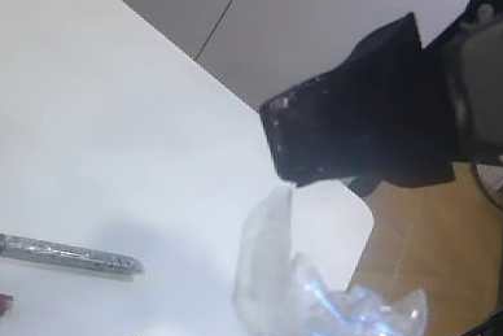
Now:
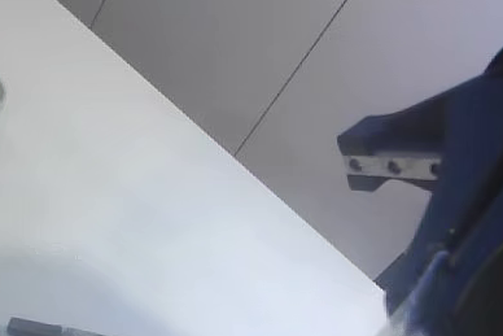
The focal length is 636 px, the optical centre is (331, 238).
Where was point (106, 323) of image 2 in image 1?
[54, 231]
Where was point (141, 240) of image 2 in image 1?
[89, 145]
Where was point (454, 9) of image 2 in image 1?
out of view
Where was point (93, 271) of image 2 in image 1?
[37, 178]
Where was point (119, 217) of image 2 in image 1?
[63, 120]
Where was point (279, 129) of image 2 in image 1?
[241, 31]
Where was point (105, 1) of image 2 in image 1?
out of view
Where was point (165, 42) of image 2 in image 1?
out of view
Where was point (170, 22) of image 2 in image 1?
out of view
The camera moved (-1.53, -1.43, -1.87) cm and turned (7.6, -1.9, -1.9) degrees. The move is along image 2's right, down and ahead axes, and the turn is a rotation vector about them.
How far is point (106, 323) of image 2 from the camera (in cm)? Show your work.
Match in image 1: (54, 231)
Lens distortion: small
Corrected for the turn = (54, 231) rotated by (-7.6, 1.9, 1.9) degrees = (76, 306)
Parallax in x = 76 - 106 = -30 px
Pixels from centre = 76 - 331 = -255 px
Depth = (focal length · move right - pixels from centre · move ahead) / parallax = (636 · (-1.53) - (-255) · (-1.87)) / (-30) = (-973.08 - 476.85) / (-30) = -1449.93 / (-30) = 48.3 cm
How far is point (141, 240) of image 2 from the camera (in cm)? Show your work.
Match in image 1: (89, 145)
Lens distortion: small
Corrected for the turn = (89, 145) rotated by (-7.6, 1.9, 1.9) degrees = (117, 223)
Parallax in x = 117 - 141 = -24 px
Pixels from centre = 117 - 331 = -214 px
Depth = (focal length · move right - pixels from centre · move ahead) / parallax = (636 · (-1.53) - (-214) · (-1.87)) / (-24) = (-973.08 - 400.18) / (-24) = -1373.26 / (-24) = 57.2 cm
